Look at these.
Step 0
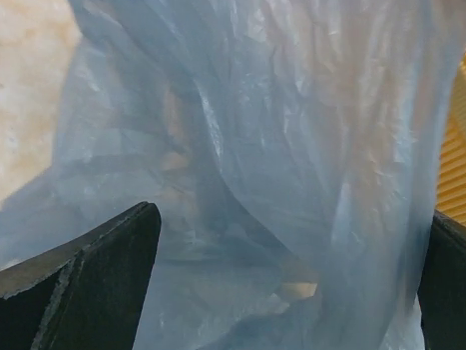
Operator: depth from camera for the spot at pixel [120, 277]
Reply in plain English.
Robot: I'd say 11.9 cm.
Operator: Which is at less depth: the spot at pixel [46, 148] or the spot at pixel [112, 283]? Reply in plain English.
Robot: That's the spot at pixel [112, 283].
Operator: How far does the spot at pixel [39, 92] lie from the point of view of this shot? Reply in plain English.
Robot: Maybe 43.3 cm.
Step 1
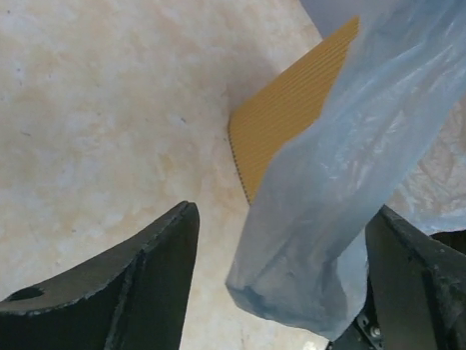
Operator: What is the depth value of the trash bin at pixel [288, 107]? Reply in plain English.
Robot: It's about 42.0 cm away.
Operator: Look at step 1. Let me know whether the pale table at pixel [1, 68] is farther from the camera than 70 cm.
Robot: no
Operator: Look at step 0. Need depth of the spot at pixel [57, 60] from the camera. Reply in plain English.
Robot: Approximately 45.3 cm.
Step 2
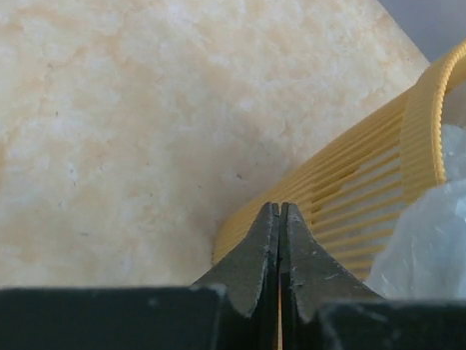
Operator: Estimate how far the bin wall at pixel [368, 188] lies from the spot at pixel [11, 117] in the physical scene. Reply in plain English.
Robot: Looks like 31.8 cm.
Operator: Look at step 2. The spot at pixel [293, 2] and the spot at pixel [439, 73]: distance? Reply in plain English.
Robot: Looks like 43.0 cm.
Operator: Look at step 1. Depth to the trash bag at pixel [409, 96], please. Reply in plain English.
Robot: Roughly 13.0 cm from the viewpoint.
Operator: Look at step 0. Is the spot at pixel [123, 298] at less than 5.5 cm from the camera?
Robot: no
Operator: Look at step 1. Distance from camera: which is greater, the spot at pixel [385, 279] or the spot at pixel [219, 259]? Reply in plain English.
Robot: the spot at pixel [219, 259]
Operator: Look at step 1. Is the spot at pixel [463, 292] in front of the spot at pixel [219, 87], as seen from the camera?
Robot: yes
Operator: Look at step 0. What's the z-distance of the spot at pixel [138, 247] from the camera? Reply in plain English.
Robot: Close to 13.1 cm.
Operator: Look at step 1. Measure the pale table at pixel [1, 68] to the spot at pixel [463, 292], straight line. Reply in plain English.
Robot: roughly 37.9 cm
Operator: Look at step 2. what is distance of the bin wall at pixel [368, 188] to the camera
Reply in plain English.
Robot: About 20.4 cm from the camera.
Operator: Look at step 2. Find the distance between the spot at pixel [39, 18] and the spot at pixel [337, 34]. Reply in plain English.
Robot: 35.8 cm or so.
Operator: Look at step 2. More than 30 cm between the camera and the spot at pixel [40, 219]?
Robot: yes
